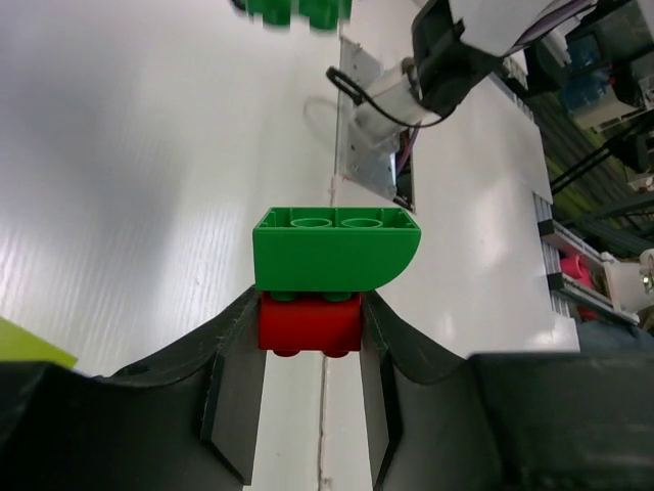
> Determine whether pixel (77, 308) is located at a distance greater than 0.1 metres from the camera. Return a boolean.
true
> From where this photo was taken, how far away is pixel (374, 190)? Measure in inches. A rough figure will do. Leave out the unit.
18
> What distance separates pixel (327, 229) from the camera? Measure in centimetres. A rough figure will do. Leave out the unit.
11
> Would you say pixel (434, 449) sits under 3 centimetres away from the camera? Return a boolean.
false
